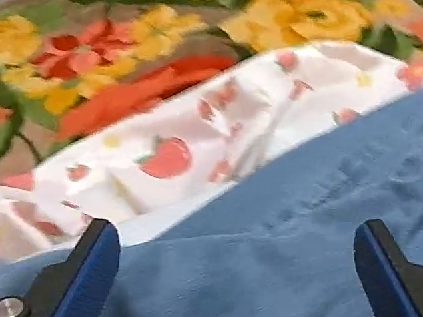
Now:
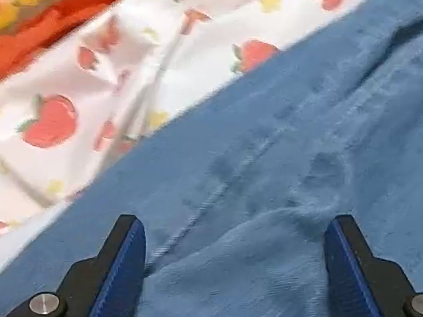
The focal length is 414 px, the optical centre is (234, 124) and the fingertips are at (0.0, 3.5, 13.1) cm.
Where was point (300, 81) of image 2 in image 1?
[378, 130]
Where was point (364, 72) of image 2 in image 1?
out of view
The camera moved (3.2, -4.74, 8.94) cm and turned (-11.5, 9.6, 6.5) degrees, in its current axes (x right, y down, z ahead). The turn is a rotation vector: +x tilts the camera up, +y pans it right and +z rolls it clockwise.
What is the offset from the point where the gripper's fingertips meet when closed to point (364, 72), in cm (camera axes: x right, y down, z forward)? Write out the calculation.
In image 1: out of view, so can't triangulate
Estimated depth ≈ 17.5 cm
Right of the camera ≈ 5.7 cm
Down from the camera ≈ -2.3 cm
Offset = (right, down, depth) - fingertips = (5.7, -2.3, 17.5) - (0.0, 3.5, 13.1) = (5.7, -5.8, 4.4) cm
Is that point where the fingertips would close? no
